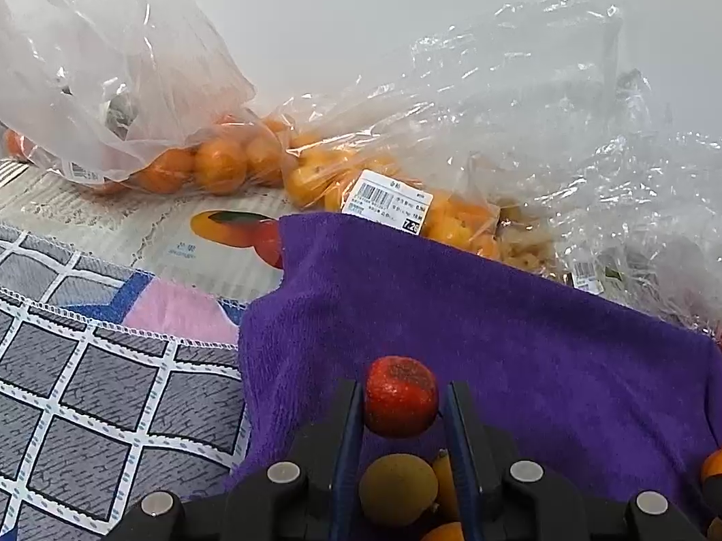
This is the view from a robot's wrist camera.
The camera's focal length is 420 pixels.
<question>Can you estimate how wide the small red fruit seen at <400, 386> actually is? Give it in mm. No need to be exact. Reply in plain English.</question>
<answer>20 mm wide.</answer>
<question>The purple cloth or the yellow-green fruit seen at <396, 488>, farther from camera? Reply in plain English.</question>
<answer>That's the purple cloth.</answer>
